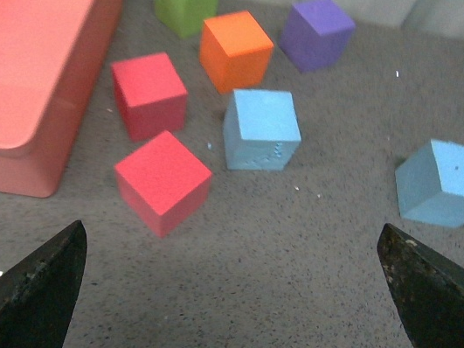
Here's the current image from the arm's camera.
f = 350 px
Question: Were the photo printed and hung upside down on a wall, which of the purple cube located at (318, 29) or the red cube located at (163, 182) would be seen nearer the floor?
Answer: the purple cube

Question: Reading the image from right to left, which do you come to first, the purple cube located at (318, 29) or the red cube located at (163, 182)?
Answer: the purple cube

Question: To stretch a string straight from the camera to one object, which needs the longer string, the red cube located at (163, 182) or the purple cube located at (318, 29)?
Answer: the purple cube

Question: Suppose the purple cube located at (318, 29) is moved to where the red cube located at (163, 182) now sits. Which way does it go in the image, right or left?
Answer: left

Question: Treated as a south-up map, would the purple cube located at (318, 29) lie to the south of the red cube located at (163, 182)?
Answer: yes

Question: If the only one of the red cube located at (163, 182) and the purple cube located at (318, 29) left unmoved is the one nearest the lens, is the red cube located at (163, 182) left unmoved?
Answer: yes

